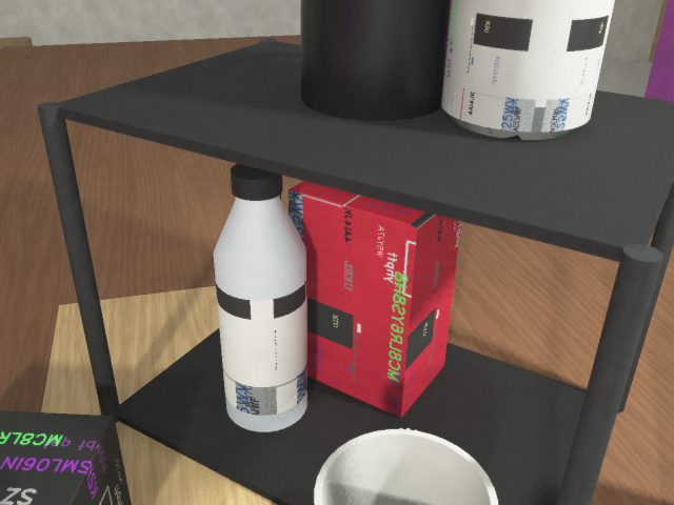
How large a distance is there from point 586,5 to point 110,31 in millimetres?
2463

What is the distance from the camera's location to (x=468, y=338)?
55.5cm

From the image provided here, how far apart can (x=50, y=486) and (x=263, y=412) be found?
0.152 m

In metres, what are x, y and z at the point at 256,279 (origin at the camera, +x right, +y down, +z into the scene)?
(-0.047, 0.016, 0.390)

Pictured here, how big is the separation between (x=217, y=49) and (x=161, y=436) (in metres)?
1.162

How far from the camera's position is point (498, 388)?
1.611 ft

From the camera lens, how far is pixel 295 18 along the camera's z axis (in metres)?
2.791

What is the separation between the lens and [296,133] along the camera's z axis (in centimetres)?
32.5

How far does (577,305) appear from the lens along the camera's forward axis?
1.968 feet

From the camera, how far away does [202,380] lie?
0.494 m

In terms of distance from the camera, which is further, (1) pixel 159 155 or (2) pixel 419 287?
(1) pixel 159 155

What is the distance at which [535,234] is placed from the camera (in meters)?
0.243

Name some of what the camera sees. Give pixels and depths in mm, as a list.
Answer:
- box (375,293): 427 mm
- bottle (261,305): 399 mm

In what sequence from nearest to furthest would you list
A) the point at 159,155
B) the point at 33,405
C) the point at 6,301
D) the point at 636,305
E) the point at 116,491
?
the point at 636,305, the point at 116,491, the point at 33,405, the point at 6,301, the point at 159,155

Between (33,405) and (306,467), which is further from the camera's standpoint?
(33,405)

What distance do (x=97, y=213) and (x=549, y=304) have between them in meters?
0.491

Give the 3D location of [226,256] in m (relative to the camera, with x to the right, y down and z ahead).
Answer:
(-0.065, 0.002, 0.393)

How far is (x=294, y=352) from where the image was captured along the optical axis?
42.8 centimetres
